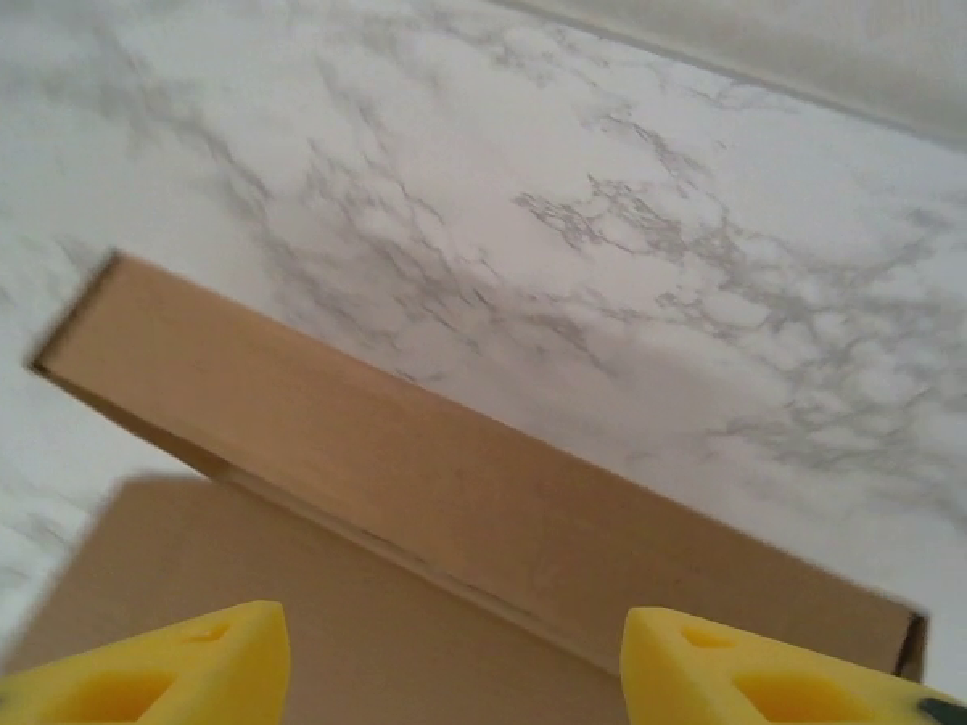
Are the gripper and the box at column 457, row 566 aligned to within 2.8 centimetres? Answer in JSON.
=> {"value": false}
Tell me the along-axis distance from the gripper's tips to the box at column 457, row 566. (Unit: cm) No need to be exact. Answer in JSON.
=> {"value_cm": 8}
